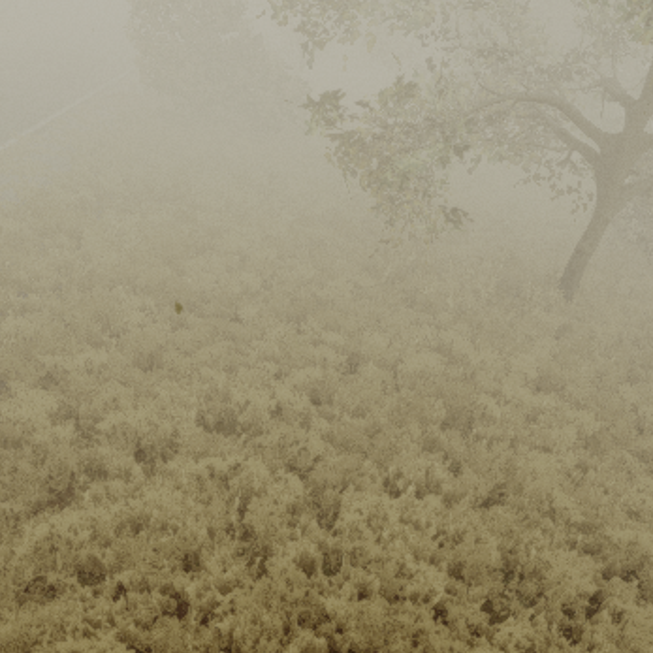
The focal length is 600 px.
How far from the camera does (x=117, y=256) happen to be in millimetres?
12805

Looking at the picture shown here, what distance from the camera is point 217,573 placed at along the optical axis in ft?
19.3

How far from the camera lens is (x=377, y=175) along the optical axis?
42.6ft

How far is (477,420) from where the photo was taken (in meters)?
8.90

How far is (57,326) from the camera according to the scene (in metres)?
9.78

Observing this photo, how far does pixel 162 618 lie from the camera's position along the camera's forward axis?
5.22m

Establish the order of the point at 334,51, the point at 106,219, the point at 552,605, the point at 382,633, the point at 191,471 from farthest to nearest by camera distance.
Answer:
1. the point at 334,51
2. the point at 106,219
3. the point at 191,471
4. the point at 552,605
5. the point at 382,633

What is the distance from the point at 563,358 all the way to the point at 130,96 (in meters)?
23.3

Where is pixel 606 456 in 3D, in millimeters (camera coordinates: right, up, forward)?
(4199, -1954, 8494)

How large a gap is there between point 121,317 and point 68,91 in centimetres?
2096

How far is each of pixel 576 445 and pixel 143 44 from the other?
21101 mm

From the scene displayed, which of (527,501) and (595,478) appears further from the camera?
(595,478)

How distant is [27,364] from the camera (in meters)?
8.47

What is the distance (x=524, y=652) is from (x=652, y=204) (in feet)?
52.2

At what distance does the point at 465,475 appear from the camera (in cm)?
764

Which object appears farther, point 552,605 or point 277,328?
point 277,328

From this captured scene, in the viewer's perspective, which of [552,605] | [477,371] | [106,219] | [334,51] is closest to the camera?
[552,605]

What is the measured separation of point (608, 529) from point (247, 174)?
15832mm

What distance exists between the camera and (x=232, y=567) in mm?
6070

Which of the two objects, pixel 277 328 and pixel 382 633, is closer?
pixel 382 633
